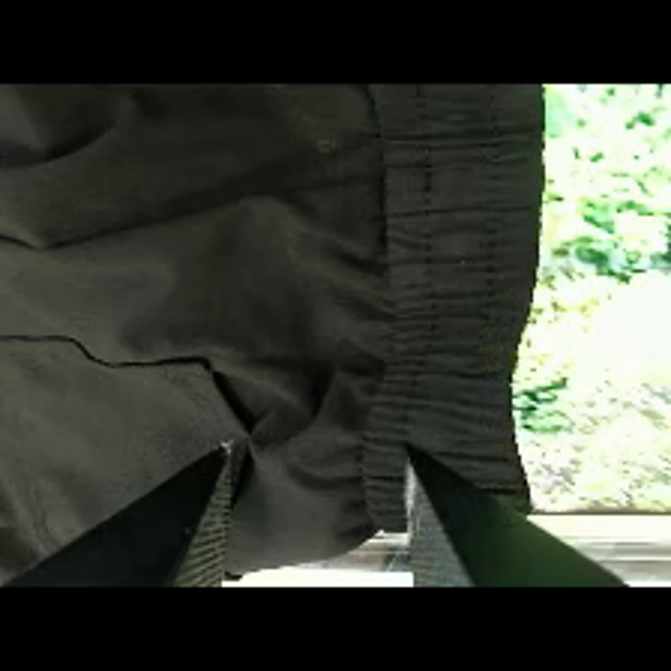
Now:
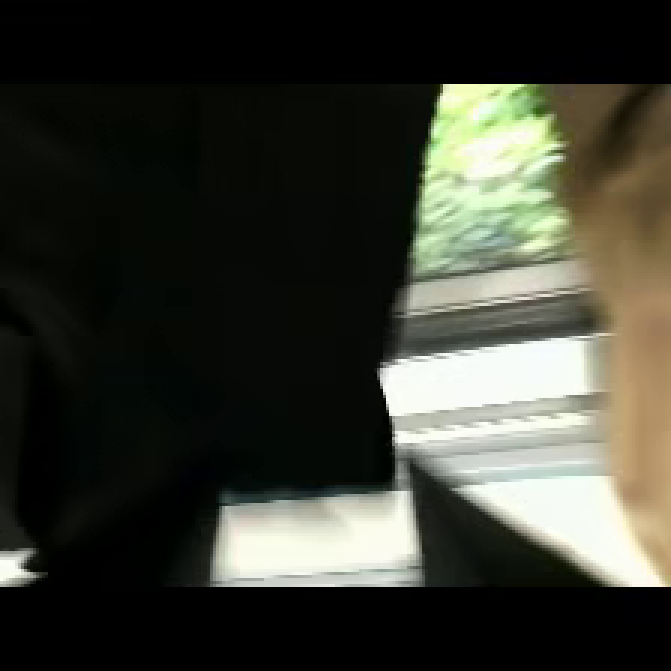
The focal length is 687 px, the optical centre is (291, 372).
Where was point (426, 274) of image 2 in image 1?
[614, 511]
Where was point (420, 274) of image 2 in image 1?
[608, 510]
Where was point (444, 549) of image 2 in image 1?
on the gripper
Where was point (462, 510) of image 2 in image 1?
on the gripper
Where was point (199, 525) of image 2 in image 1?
on the gripper
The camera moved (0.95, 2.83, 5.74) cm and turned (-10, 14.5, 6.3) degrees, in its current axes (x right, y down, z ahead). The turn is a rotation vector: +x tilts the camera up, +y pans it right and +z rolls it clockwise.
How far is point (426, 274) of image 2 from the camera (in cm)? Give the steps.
In image 1: (614, 511)
Lens distortion: small
With the camera's turn undone = (614, 511) rotated by (10, -14.5, -6.3) degrees = (423, 359)
Parallax in y = 359 - 274 = 85 px
Pixels from centre = 359 - 372 = -13 px
Depth = (focal length * move down - pixels from centre * move ahead) / parallax = (687 * 2.83 - (-13) * 5.74) / 85 = (1944.21 - (-74.62)) / 85 = 2018.83 / 85 = 23.8 cm
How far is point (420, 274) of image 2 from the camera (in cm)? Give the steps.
In image 1: (608, 510)
Lens distortion: small
With the camera's turn undone = (608, 510) rotated by (10, -14.5, -6.3) degrees = (418, 359)
Parallax in y = 359 - 274 = 85 px
Pixels from centre = 359 - 372 = -13 px
Depth = (focal length * move down - pixels from centre * move ahead) / parallax = (687 * 2.83 - (-13) * 5.74) / 85 = (1944.21 - (-74.62)) / 85 = 2018.83 / 85 = 23.8 cm
